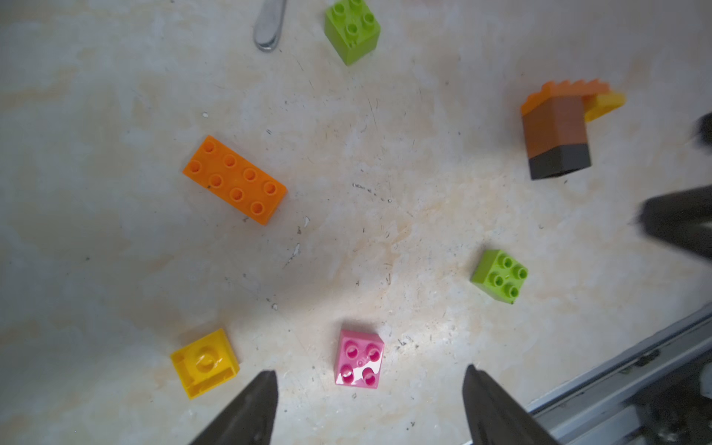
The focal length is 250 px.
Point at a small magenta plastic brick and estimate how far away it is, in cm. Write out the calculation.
Location: (359, 356)
Edges: (337, 356), (381, 362)
Span in pixels = sqrt((381 - 337)^2 + (362 - 356)^2) = 44 px
Actual span ≈ 3.2 cm
Depth = focal length * actual span / span in pixels = 250 * 3.2 / 44 = 18.2 cm
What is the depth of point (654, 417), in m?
0.23
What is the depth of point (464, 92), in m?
0.22
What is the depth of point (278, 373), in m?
0.18
